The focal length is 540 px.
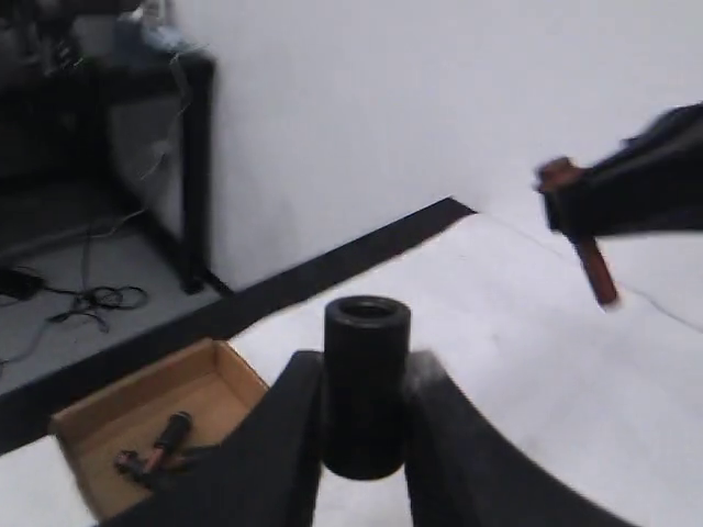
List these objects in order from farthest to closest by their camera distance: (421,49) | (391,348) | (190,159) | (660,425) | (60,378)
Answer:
(190,159), (421,49), (660,425), (60,378), (391,348)

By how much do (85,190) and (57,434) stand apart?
5.857 feet

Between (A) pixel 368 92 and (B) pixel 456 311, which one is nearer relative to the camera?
(B) pixel 456 311

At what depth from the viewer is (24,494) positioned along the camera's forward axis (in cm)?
40.8

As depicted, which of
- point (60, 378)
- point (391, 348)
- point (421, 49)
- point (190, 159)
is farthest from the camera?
point (190, 159)

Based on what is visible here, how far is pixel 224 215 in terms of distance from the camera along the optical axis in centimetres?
136.1

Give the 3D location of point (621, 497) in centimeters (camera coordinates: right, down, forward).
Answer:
(25.2, 24.2, 51.4)

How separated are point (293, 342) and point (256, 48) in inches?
25.55

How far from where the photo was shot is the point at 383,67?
0.819 metres

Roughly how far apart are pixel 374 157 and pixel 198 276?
868mm

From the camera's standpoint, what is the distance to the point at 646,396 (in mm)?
625

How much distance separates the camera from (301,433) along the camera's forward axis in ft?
0.278

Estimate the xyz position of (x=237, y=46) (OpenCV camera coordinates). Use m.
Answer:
(-0.225, -0.379, 1.069)

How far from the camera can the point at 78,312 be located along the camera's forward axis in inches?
61.03

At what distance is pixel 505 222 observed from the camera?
29.78 inches

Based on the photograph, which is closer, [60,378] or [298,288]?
[60,378]

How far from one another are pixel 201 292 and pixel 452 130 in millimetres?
1141

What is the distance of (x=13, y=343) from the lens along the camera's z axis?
1427 mm

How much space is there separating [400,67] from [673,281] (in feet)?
1.509

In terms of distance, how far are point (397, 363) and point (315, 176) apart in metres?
0.951

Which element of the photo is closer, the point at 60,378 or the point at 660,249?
the point at 60,378

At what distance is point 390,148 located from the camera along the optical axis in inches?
34.17

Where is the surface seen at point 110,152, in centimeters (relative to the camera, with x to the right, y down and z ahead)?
(-77.1, -28.0, 174.2)
